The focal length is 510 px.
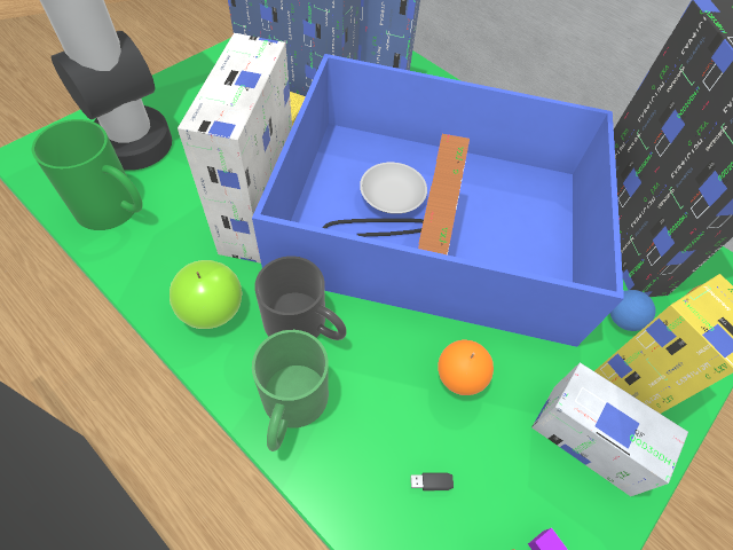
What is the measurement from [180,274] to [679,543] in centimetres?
146.5

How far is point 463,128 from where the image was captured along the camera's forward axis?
758 millimetres

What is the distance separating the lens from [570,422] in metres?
0.511

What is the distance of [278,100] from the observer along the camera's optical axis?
591 mm

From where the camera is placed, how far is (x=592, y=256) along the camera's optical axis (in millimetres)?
623

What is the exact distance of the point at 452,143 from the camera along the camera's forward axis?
620 mm

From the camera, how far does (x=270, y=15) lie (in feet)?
2.423

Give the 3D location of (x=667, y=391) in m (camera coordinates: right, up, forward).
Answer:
(0.294, -0.114, 0.496)

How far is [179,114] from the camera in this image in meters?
0.803

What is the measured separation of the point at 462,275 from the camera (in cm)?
55.6

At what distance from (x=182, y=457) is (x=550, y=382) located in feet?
3.652

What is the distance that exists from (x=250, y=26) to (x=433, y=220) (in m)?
0.439

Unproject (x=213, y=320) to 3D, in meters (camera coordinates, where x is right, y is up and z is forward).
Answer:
(-0.169, -0.050, 0.571)

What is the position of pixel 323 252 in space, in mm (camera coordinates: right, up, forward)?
(-48, 25, 579)

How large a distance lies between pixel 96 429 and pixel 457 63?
1.303m

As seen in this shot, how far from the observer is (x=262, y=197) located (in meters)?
0.570

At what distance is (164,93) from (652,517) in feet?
2.870

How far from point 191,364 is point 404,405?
9.67 inches
